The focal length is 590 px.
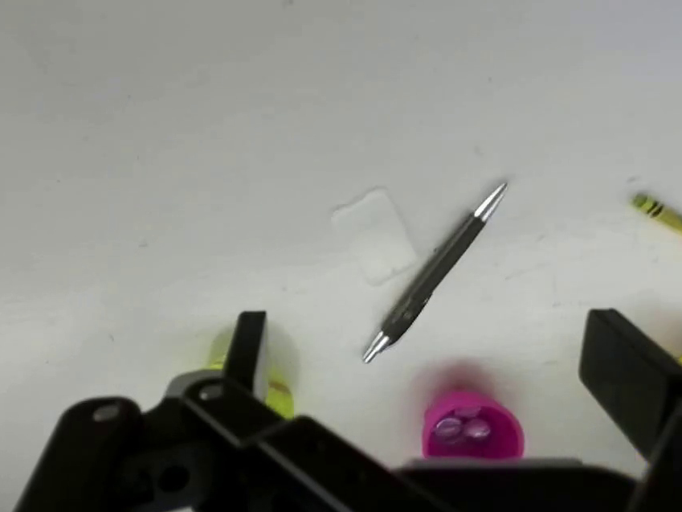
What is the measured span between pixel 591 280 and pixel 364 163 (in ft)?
0.503

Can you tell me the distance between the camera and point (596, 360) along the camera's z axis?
6.10 inches

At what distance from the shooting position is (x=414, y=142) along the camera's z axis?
13.33 inches

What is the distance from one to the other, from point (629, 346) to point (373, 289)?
227 millimetres

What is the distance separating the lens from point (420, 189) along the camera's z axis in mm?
345

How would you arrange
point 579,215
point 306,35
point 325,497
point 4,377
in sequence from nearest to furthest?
point 325,497, point 306,35, point 579,215, point 4,377

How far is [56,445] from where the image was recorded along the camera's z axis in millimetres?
96

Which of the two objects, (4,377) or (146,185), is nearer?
(146,185)

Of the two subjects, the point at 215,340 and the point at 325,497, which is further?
the point at 215,340

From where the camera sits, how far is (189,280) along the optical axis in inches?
14.10

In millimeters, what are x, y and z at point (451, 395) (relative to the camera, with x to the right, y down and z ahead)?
(68, 87, 369)

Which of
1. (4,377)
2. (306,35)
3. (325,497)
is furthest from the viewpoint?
(4,377)

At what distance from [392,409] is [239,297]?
12.2 centimetres

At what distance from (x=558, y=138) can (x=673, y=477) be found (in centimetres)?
28.2

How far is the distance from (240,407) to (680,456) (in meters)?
0.072

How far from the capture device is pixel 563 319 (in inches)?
14.39

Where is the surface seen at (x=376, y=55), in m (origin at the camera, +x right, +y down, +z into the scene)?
(0.019, -0.111, 0.327)

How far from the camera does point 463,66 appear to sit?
32.9 cm

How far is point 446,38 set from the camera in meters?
0.325

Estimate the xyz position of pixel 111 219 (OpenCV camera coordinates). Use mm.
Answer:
(-138, -22, 348)

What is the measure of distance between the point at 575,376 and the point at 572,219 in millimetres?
101

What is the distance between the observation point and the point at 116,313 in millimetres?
364

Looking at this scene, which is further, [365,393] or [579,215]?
[365,393]
